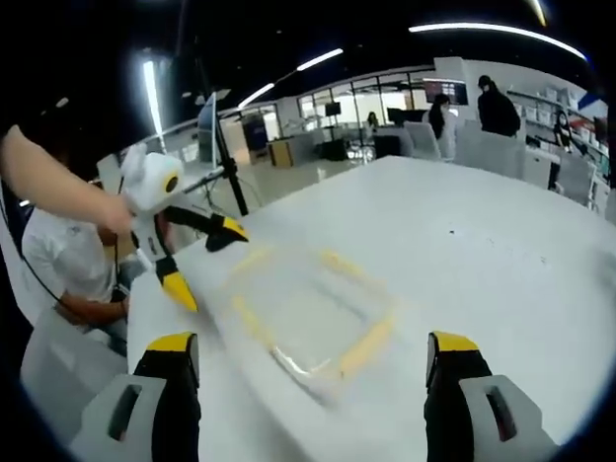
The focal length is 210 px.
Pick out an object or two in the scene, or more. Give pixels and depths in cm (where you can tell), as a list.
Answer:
- container (308, 310): 25.9 cm
- black stand (230, 169): 73.7 cm
- white shirt (61, 261)

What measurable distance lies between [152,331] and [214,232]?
21.3cm

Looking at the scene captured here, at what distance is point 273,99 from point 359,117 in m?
2.37

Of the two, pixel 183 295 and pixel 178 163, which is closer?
pixel 183 295

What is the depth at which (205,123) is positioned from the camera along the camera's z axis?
58.7 centimetres

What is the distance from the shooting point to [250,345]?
0.22 metres

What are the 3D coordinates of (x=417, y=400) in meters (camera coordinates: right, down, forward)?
(0.100, 0.155, 0.124)

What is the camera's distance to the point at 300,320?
24.6 cm

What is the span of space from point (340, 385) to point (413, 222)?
1.116 ft

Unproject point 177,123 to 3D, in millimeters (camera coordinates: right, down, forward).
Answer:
(-3271, -2702, 3972)

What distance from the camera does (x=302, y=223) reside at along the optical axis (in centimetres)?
48.7

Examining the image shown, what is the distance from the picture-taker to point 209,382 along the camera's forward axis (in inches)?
6.93

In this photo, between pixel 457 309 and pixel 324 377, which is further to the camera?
pixel 457 309

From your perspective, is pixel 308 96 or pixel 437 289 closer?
pixel 437 289

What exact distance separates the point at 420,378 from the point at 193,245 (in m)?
0.57

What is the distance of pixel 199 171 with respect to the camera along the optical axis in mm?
654

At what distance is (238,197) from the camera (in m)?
0.81

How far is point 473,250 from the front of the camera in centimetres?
27.4
